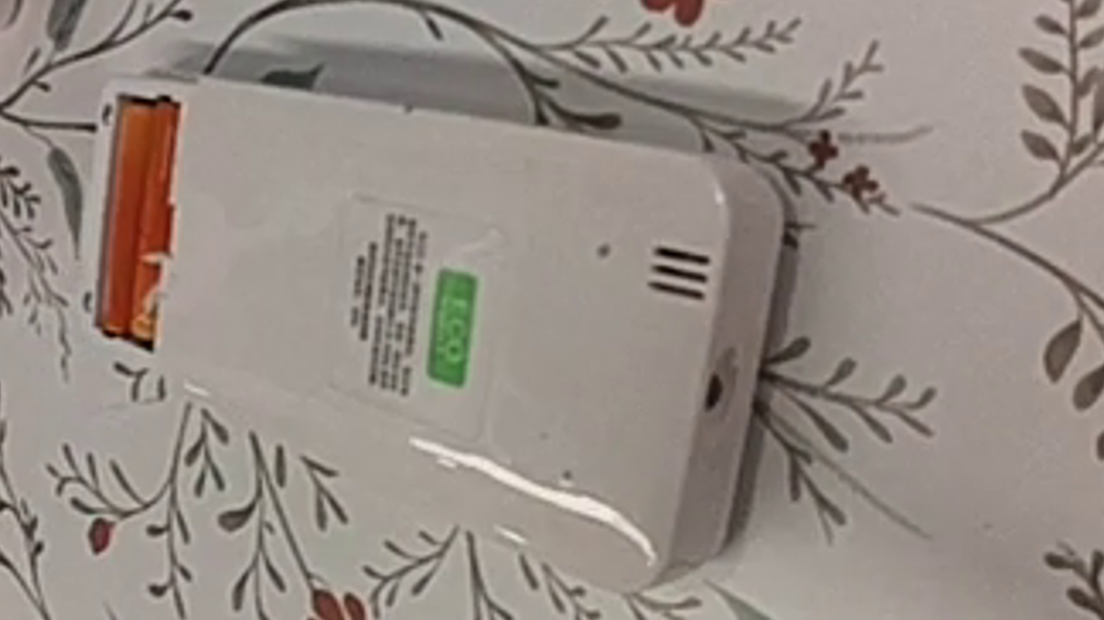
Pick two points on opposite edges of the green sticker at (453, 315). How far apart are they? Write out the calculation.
Physical size ≈ 1.5 cm
Endpoints: (446, 383), (458, 271)
Size in the image = sqrt((458 - 446)^2 + (383 - 271)^2) = 113 px
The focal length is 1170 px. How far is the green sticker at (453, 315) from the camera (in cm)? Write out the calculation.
Depth = focal length * physical size / size in the image = 1170 * 1.5 / 113 = 15.5 cm
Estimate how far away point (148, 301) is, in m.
0.197
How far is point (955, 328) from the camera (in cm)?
13.1
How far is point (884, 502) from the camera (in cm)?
13.7
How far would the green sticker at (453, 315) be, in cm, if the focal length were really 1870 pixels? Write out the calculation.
Depth = focal length * physical size / size in the image = 1870 * 1.5 / 113 = 24.8 cm
